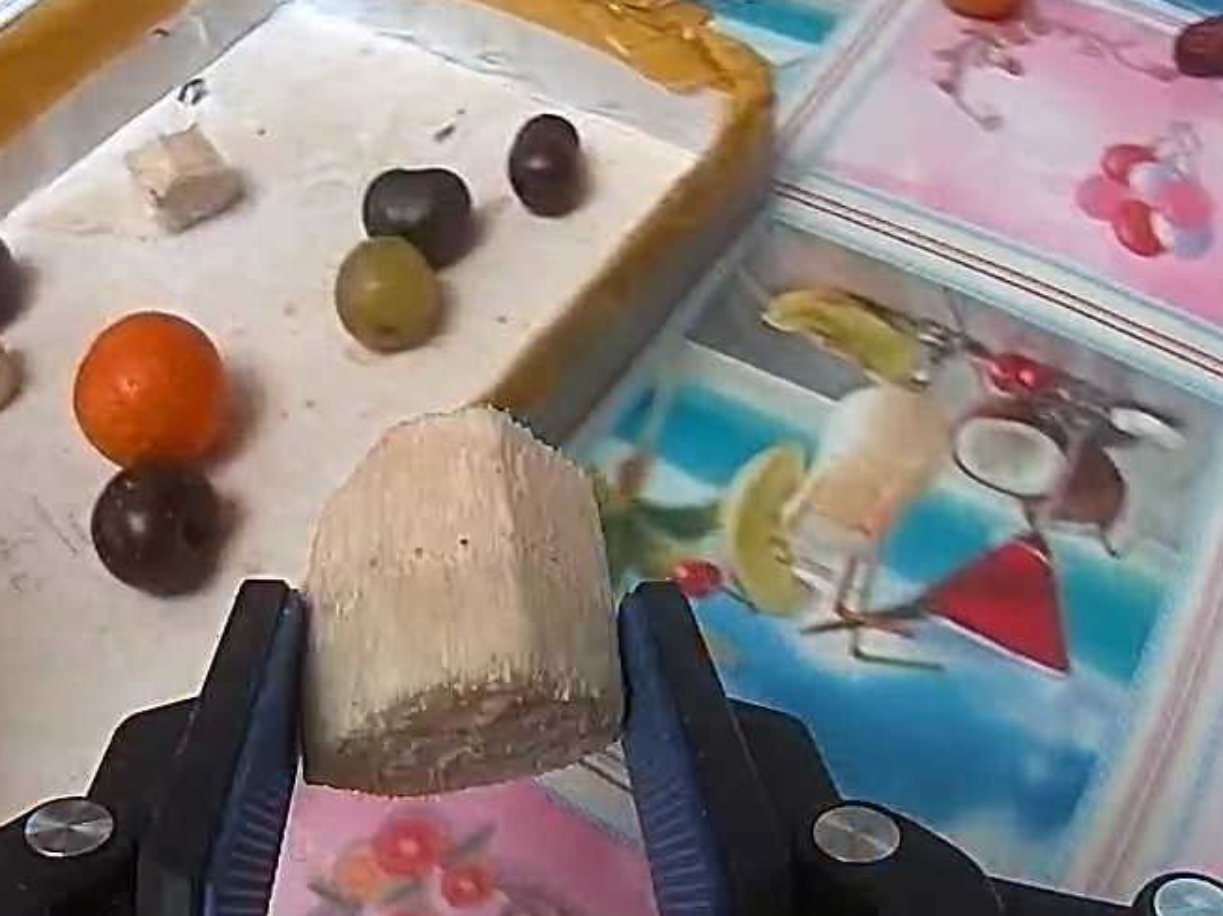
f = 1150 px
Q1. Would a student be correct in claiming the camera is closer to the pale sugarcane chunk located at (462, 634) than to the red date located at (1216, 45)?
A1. yes

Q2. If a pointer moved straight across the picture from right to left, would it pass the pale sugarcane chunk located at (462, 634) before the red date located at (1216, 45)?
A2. no

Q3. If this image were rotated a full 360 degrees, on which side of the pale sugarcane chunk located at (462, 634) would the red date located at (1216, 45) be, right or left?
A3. right

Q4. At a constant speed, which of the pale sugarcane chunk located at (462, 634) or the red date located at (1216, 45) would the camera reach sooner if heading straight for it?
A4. the pale sugarcane chunk

